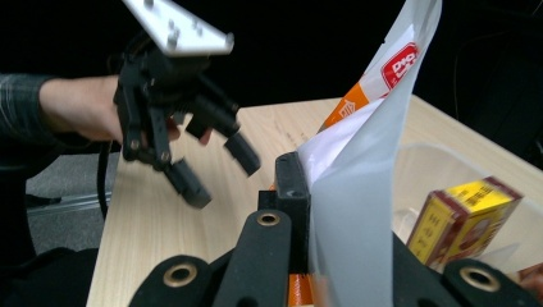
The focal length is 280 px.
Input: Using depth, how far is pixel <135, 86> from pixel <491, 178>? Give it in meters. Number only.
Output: 0.275
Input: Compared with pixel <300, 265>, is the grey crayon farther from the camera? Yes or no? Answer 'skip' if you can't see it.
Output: skip
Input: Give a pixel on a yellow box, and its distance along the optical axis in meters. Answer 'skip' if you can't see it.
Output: <464, 214>, 0.167 m
